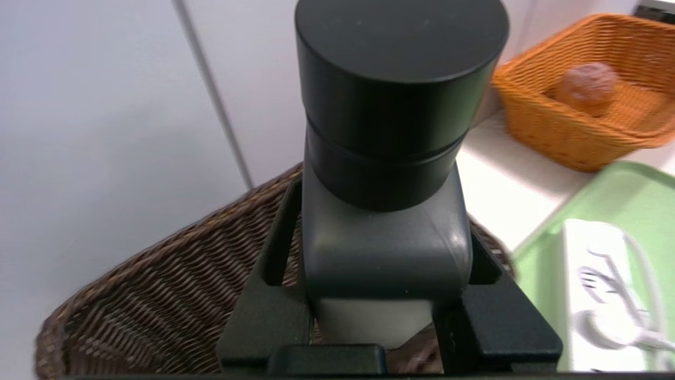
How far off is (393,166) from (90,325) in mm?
286

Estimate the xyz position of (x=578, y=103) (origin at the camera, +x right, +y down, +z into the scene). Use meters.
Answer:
(0.338, -0.124, 0.471)

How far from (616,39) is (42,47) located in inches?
27.72

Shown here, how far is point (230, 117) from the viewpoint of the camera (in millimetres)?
249

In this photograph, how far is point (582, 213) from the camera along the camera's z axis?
0.38 meters

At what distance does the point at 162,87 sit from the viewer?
0.687ft

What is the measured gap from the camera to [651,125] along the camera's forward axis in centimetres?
43.4

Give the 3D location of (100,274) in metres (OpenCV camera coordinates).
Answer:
(-0.178, 0.062, 0.253)

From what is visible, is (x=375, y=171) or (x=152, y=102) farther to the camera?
(x=152, y=102)

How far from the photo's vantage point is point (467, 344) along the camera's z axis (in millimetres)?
75

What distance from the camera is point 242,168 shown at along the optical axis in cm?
28.1

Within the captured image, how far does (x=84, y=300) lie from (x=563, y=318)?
1.237 ft

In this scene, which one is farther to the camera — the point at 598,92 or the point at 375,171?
the point at 598,92

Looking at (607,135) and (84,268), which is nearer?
(84,268)

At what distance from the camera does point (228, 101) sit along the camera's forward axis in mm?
241

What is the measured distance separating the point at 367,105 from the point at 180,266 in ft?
0.89

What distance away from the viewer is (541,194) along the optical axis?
409 millimetres

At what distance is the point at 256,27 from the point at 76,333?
247 millimetres

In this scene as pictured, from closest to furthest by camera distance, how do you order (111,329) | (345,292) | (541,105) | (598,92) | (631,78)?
(345,292), (111,329), (541,105), (598,92), (631,78)

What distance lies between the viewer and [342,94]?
0.167 feet

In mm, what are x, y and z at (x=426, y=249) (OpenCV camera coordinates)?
(19, 12, 73)

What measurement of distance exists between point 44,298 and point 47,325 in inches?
0.83

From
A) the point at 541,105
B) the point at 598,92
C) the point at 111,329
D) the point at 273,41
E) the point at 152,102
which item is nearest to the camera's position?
the point at 152,102
